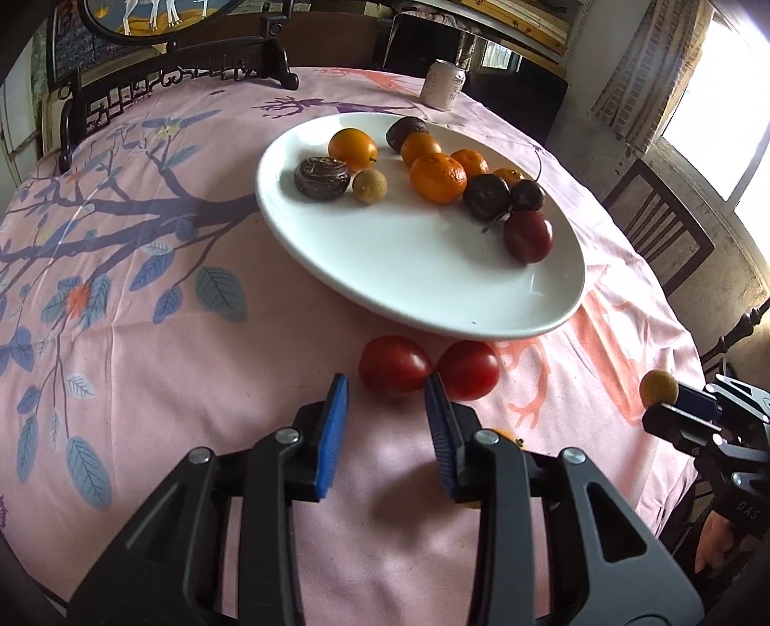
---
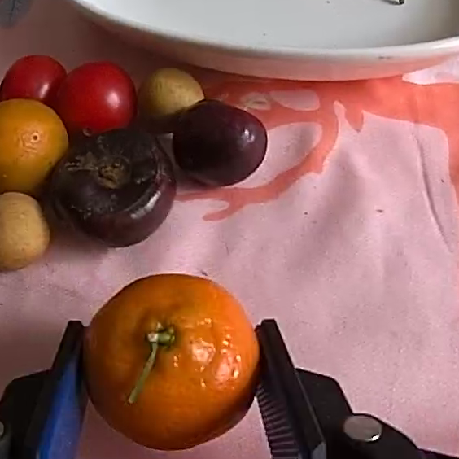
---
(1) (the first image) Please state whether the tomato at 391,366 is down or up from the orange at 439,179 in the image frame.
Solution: down
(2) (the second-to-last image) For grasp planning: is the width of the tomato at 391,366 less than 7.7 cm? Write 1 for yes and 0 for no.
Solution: 1
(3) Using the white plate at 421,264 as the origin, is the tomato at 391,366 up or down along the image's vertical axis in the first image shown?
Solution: down
